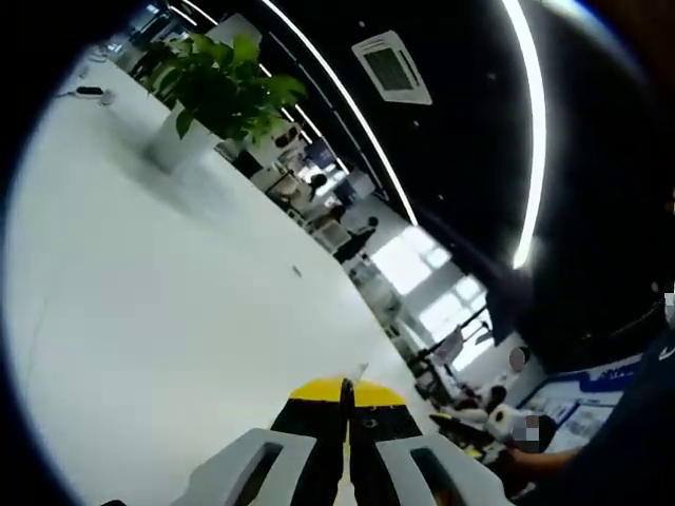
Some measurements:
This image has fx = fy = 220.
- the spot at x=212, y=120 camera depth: 29 centimetres.
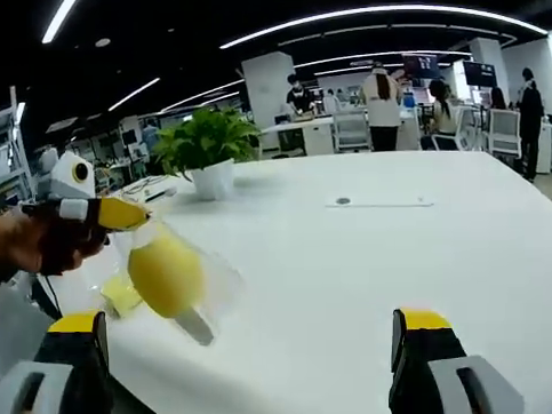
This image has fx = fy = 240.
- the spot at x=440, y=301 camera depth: 26 centimetres.
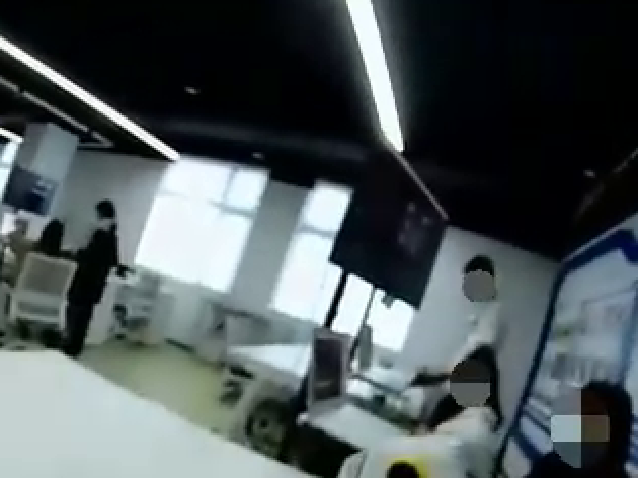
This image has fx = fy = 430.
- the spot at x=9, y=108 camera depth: 482 centimetres.
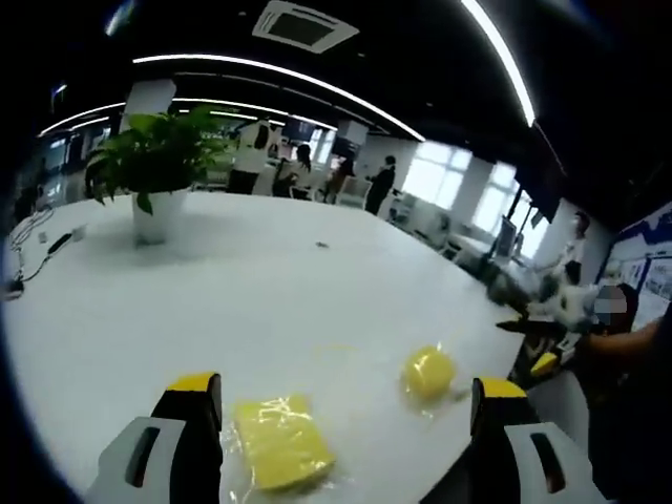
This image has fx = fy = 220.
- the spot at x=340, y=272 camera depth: 54 centimetres.
